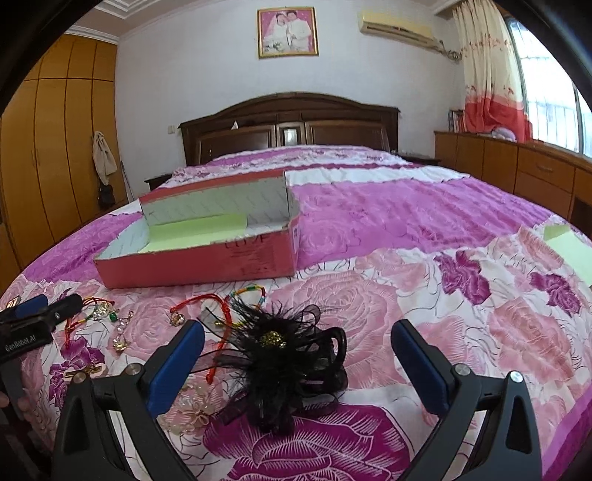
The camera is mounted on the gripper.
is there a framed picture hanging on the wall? yes, there is
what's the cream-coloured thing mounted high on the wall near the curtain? an air conditioner
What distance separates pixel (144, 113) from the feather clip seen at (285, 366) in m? 2.656
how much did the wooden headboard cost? i can't tell its price from the photo.
